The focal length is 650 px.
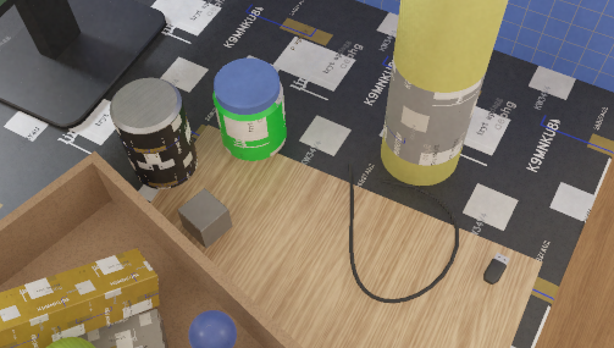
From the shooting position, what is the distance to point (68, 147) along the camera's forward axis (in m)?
0.767

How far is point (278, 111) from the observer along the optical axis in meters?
0.701

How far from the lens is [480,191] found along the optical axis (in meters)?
0.721

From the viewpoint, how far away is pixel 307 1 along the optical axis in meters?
0.897

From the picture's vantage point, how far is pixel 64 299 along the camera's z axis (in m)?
0.557

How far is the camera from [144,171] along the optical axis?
0.700 m

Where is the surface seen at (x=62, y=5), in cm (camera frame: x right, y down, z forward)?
(-30.4, -20.9, 81.1)

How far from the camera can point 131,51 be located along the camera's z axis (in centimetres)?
83.8

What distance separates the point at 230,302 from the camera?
1.964 ft

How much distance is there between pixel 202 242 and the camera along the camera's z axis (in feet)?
2.232
